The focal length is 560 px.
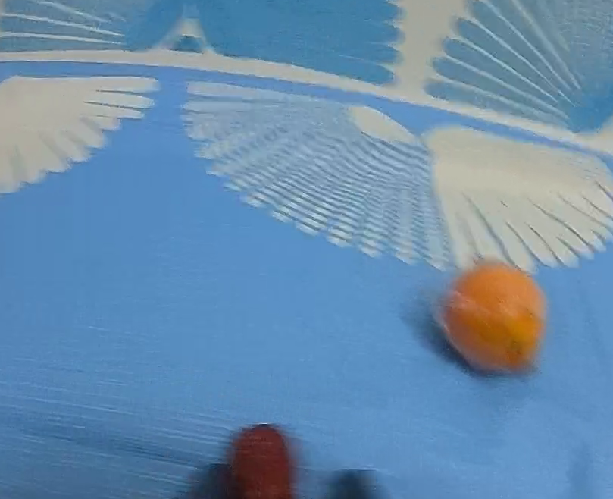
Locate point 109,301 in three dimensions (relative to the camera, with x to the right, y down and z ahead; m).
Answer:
(-0.055, 0.014, 0.153)

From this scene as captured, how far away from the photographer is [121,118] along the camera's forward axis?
24.4cm

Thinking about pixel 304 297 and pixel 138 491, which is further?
pixel 304 297

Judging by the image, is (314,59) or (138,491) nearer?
(138,491)

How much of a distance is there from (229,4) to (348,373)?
28.7 centimetres

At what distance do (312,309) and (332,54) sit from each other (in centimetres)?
23.0

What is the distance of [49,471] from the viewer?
4.36 inches

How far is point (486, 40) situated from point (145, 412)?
32.0 centimetres

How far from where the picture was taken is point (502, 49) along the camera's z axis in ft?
1.12

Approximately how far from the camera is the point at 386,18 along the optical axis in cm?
34.3

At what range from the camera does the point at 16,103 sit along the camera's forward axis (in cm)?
26.3

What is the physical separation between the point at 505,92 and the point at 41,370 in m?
0.31

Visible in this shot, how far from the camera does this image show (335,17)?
1.126 feet

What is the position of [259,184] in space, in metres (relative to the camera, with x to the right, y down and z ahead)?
(-0.017, -0.023, 0.202)

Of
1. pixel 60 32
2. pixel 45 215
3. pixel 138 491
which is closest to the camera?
pixel 138 491

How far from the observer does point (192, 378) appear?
5.24 inches

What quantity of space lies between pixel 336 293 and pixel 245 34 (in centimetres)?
23.9

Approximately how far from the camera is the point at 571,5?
0.34 meters

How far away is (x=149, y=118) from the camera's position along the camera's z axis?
0.24 meters

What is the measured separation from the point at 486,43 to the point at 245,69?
15.8 cm

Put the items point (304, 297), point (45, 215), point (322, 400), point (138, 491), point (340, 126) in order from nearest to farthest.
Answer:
1. point (138, 491)
2. point (322, 400)
3. point (304, 297)
4. point (45, 215)
5. point (340, 126)

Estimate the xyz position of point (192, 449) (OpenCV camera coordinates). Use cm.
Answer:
(-2.5, 4.3, 11.7)
